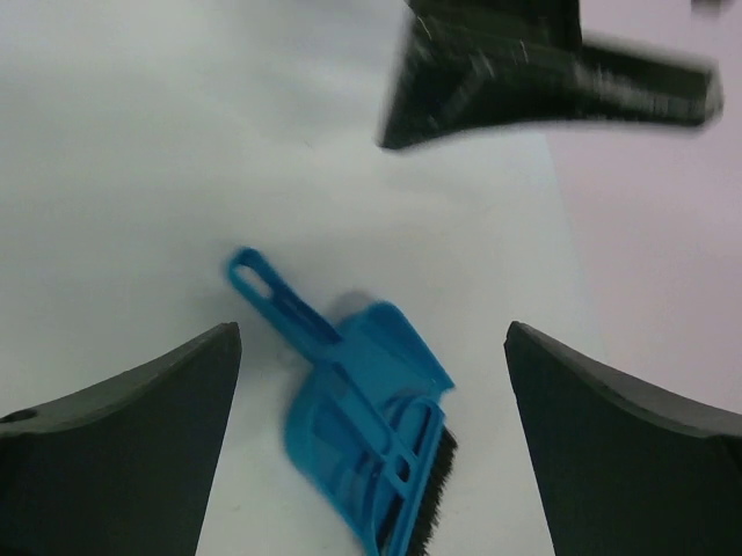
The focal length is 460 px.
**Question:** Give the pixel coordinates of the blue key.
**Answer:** blue key not visible

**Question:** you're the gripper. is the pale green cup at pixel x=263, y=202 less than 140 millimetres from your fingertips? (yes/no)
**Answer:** not visible

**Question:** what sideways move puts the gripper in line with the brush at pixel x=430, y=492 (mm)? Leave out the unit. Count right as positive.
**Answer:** 39

